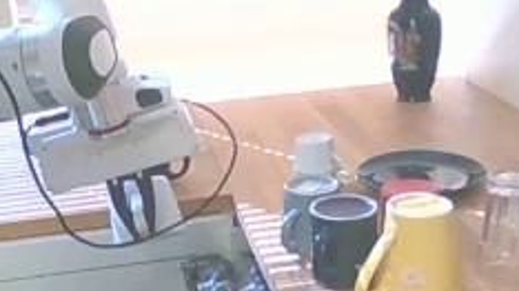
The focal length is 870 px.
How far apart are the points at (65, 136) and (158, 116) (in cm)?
11.5
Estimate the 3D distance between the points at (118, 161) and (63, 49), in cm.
21.1
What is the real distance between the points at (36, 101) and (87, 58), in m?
0.073
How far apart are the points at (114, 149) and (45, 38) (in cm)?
20.3
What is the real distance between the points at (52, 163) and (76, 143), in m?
0.039
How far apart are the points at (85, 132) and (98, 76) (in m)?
0.142
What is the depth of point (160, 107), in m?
1.051
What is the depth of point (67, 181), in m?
1.084
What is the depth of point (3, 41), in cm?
91.9
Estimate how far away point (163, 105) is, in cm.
105.2
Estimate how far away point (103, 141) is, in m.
1.071
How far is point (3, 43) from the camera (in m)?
0.917
